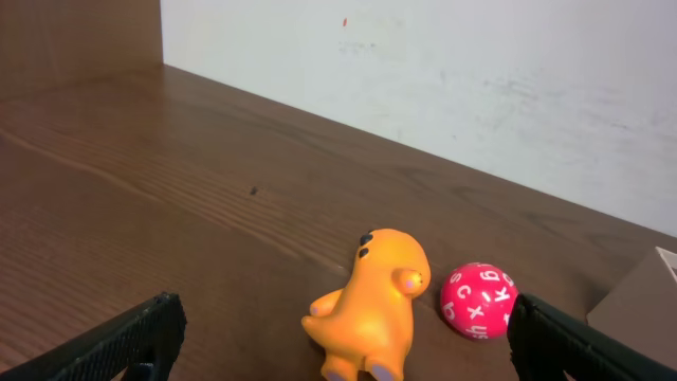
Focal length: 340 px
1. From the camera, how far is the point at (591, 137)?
Approx. 52 cm
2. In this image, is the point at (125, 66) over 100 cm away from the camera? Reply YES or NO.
NO
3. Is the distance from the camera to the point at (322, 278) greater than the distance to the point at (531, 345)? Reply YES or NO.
YES
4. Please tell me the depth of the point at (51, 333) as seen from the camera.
Approx. 23 cm
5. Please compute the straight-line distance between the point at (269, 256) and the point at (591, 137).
Approx. 51 cm
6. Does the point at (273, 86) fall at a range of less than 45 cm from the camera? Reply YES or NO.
NO
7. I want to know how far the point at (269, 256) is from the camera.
Approx. 33 cm
